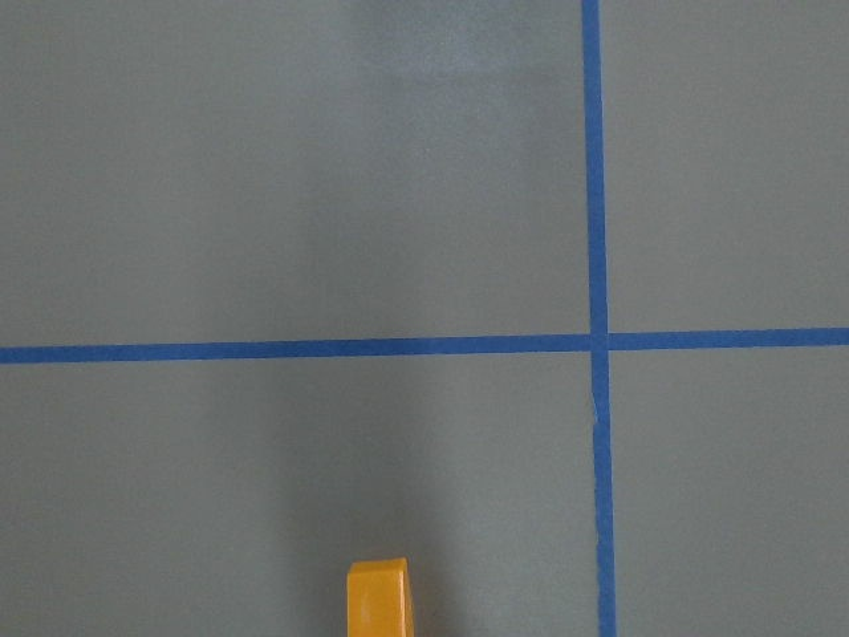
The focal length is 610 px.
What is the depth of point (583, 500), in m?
0.349
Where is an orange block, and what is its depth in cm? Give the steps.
Position in the image: (378, 584)
Edges: (348, 597), (410, 597)
Apparent size = 410 - 348 = 62 px
Actual size ≈ 3.4 cm
Depth = focal length × actual size / apparent size = 610 × 3.4 / 62 = 33.5 cm
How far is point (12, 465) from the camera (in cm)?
36.7
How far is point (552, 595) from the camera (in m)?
0.348
